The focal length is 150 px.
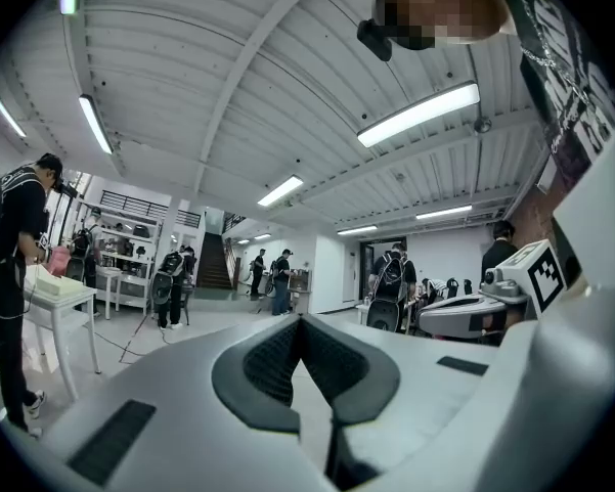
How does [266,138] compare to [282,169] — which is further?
[282,169]

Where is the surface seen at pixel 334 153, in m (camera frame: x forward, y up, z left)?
(1.999, 1.319, -0.396)

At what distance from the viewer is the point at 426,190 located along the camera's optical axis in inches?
100.73

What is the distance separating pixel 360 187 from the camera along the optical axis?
9.237 feet

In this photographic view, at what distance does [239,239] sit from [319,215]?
3.689 meters

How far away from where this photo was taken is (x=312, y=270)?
4307mm

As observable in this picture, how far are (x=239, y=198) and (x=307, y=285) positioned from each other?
2955mm

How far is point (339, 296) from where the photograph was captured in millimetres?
4945

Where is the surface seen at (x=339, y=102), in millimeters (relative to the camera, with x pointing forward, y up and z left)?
(1221, 1469, -351)

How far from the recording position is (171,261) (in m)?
1.850

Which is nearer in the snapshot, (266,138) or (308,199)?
(266,138)

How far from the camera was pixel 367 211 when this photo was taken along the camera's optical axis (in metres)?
3.825

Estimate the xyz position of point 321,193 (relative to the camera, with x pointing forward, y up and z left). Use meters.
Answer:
(2.762, 0.968, -0.271)

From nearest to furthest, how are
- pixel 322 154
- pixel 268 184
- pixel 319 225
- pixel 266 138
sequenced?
pixel 266 138
pixel 322 154
pixel 268 184
pixel 319 225

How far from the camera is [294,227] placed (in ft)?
16.335

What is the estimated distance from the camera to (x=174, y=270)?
5.958 ft

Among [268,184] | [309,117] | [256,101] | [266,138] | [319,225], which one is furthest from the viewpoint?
[319,225]

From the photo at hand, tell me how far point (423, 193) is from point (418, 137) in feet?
5.178

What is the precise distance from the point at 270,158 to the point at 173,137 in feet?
5.127

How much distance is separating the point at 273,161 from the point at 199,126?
3.962 feet

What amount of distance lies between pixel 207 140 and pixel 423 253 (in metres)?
5.915

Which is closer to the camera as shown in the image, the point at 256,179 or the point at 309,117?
the point at 309,117

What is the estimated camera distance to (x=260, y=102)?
1.228 m
